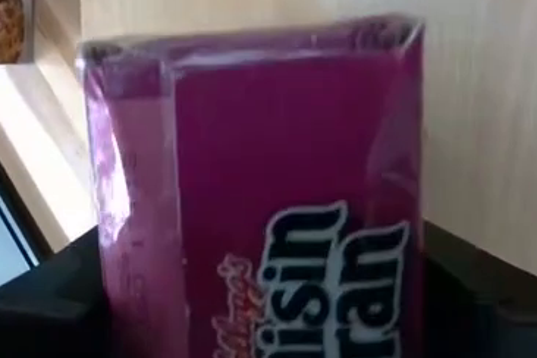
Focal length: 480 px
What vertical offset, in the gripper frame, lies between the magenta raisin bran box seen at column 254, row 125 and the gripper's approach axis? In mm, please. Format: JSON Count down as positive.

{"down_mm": -35}

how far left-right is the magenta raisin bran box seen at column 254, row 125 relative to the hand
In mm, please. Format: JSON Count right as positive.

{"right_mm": -6}

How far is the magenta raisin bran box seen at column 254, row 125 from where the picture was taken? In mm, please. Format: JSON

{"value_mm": 59}

